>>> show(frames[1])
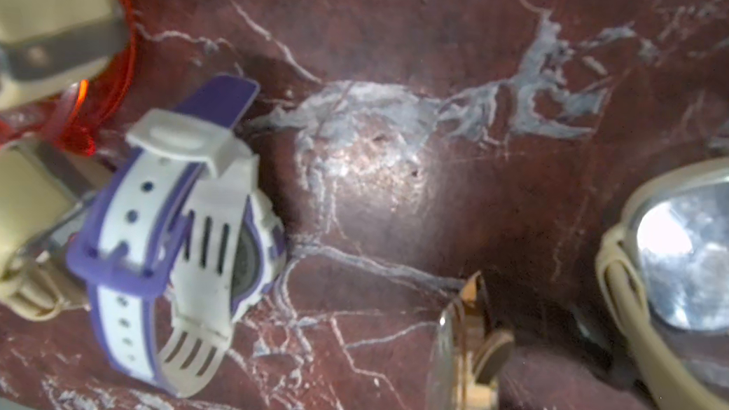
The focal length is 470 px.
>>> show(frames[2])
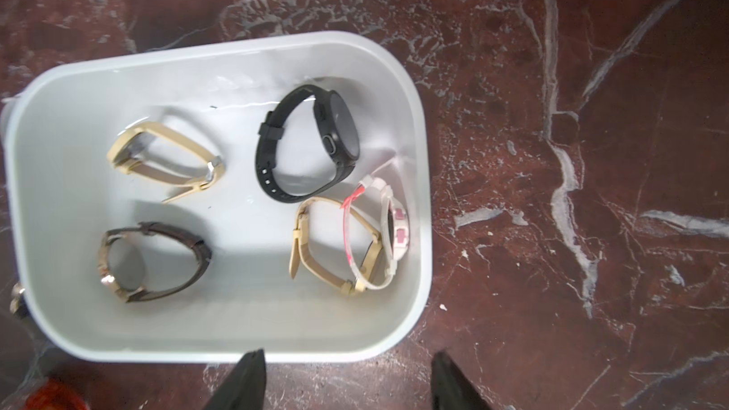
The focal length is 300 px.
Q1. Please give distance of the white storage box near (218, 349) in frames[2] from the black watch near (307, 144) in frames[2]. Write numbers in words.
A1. thirteen centimetres

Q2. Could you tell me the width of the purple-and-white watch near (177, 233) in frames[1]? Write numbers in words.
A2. four centimetres

